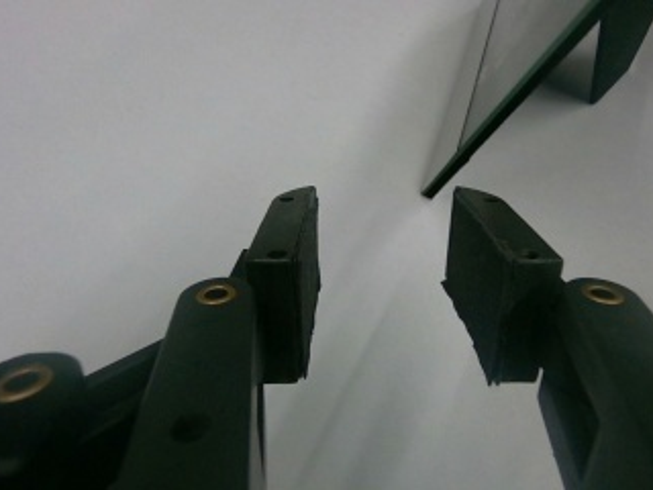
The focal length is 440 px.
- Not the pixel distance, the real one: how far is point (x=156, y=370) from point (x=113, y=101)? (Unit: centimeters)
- Approximately 17.6 centimeters.
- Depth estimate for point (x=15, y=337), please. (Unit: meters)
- About 0.144 meters.
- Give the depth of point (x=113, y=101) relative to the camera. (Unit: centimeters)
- Looks like 20.3 centimeters.
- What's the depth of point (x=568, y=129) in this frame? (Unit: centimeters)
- Approximately 21.6 centimeters.
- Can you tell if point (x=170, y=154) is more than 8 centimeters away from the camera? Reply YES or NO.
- YES
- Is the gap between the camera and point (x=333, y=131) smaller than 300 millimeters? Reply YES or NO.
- YES
